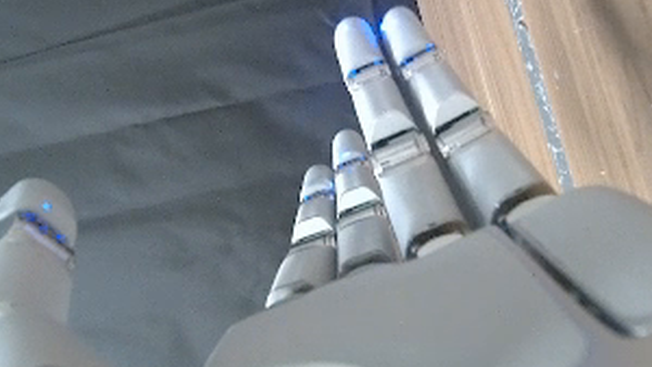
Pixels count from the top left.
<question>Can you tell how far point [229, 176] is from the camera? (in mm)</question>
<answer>That's 523mm.</answer>
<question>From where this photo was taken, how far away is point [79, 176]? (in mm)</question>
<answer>Point [79, 176] sits about 530mm away.</answer>
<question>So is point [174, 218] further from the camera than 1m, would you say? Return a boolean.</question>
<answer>False</answer>
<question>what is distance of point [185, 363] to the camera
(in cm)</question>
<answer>51.5cm.</answer>
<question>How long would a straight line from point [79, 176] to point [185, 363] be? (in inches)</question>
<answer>It's about 8.4in.</answer>
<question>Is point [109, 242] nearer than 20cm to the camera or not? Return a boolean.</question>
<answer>False</answer>
